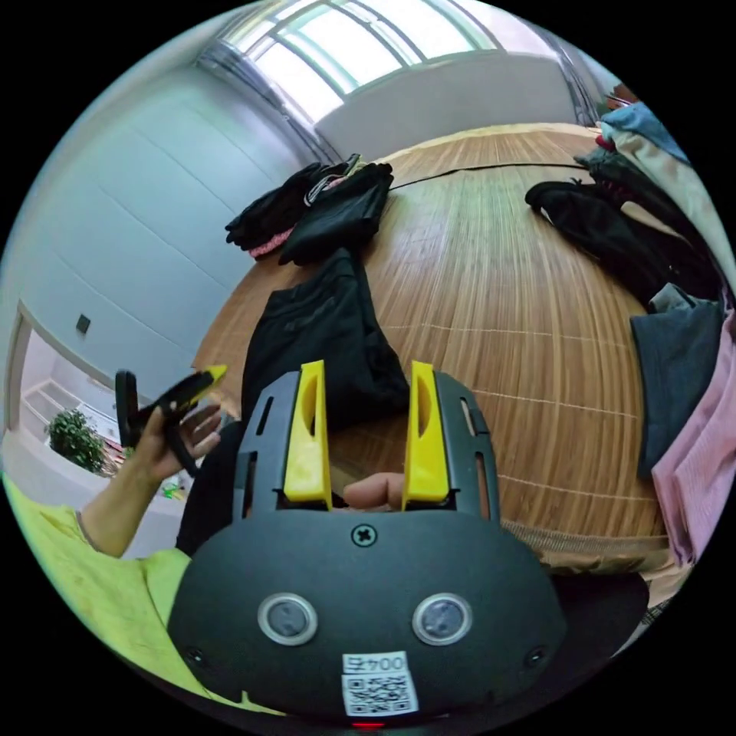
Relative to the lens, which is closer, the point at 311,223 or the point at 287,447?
the point at 287,447

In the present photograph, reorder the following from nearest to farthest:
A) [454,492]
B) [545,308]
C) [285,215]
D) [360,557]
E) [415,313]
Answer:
[360,557]
[454,492]
[545,308]
[415,313]
[285,215]

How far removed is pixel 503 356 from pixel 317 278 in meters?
0.367

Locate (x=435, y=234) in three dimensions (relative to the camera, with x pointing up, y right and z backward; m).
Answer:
(0.266, 0.123, -0.345)

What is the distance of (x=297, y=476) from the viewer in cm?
6.4

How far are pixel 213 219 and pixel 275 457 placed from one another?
2.039m

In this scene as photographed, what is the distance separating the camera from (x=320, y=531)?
0.045 metres

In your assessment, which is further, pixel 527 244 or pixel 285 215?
pixel 285 215

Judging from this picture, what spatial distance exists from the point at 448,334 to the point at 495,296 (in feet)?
0.265

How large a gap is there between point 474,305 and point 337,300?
211 millimetres

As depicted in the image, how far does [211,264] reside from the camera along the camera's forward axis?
1248 mm

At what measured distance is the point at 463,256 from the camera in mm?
285

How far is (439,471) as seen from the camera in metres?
0.065

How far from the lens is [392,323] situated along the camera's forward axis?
0.977 feet

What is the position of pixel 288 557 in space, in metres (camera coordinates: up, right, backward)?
(-0.044, -0.020, -0.039)

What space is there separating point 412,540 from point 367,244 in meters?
0.536

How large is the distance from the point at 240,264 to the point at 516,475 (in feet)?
6.566

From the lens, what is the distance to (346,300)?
12.73 inches

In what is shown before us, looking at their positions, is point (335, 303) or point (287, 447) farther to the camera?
point (335, 303)

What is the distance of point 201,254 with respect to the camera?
116.2 cm

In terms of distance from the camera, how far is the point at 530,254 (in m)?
0.222

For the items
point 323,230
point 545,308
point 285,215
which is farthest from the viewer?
point 285,215

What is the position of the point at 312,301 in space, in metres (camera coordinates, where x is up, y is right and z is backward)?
(0.145, -0.113, -0.398)
